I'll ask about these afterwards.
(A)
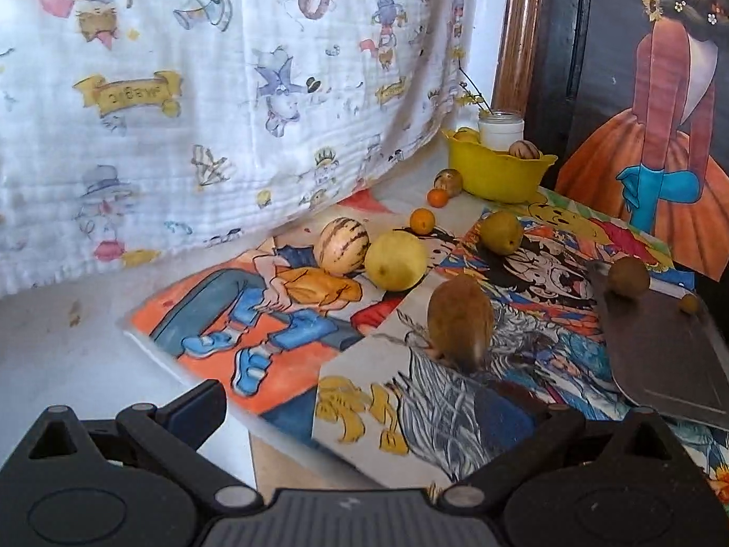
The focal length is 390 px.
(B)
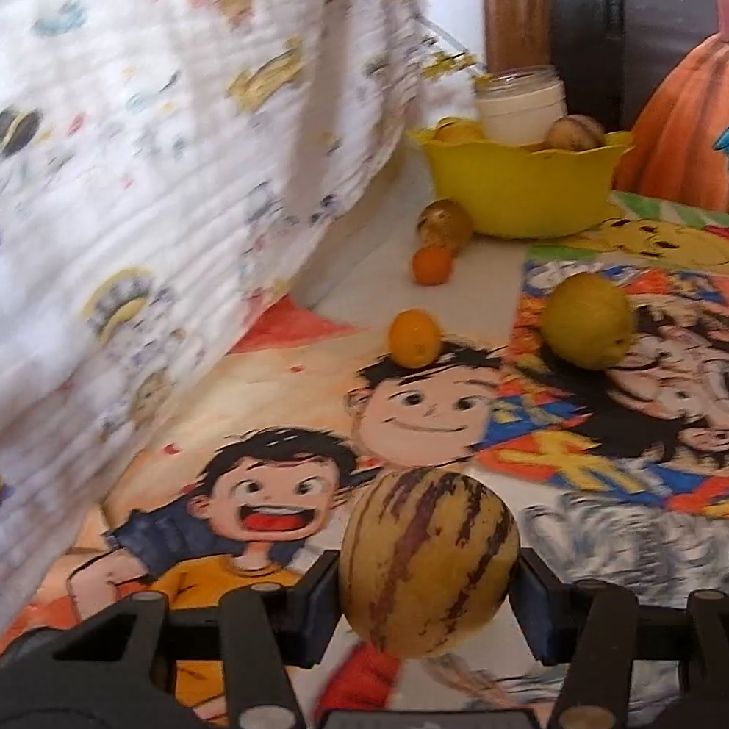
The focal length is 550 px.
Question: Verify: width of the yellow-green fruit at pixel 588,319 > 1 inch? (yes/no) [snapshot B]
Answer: Yes.

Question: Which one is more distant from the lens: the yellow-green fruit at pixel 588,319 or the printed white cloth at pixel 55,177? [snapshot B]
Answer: The yellow-green fruit.

